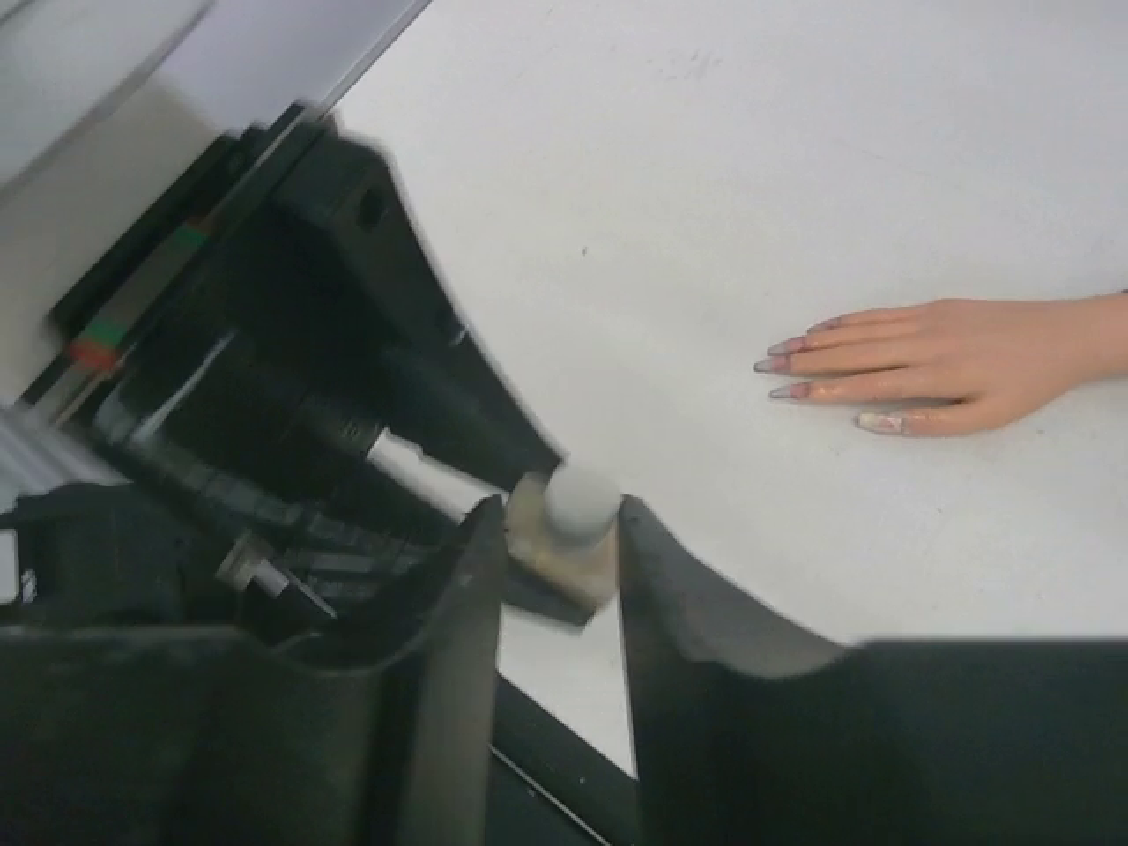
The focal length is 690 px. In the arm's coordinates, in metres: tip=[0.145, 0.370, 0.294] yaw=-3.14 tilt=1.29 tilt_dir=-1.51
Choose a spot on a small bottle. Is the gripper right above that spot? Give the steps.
Small bottle: at (561, 519)
Where the gripper would land: (559, 513)
Gap right in the image ≈ 0.002 m
Gap up in the image ≈ -0.005 m
Image right, in the arm's axes = (cos(yaw), sin(yaw)) = (cos(-3.14), sin(-3.14)) = (-1.000, -0.002)
Image up, in the arm's axes = (-sin(yaw), cos(yaw)) = (0.002, -1.000)
Move = gap right × image right + gap up × image up = 0.002 × (-1.000, -0.002) + (-0.005) × (0.002, -1.000) = (-0.002, 0.005) m
New position = tip + move = (0.145, 0.370) + (-0.002, 0.005) = (0.143, 0.375) m
Distance to move = √((-0.002)² + 0.005²) = 0.005 m
Lined up (within 0.02 m)? 0.005 < 0.02, so yes
